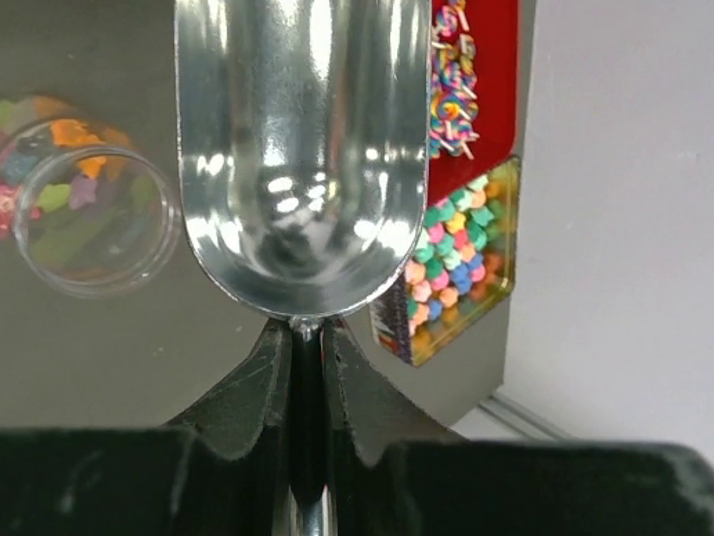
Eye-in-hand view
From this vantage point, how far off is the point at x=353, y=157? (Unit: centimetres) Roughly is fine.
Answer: About 12 centimetres.
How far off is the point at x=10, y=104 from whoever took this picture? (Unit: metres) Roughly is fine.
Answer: Roughly 0.28 metres.
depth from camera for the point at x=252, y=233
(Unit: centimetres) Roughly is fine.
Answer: About 12 centimetres from the camera.
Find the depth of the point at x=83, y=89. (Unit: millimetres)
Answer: Looks like 298 millimetres.
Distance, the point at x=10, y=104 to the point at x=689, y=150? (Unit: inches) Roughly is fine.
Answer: About 22 inches apart.
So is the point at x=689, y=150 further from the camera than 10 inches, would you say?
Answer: yes
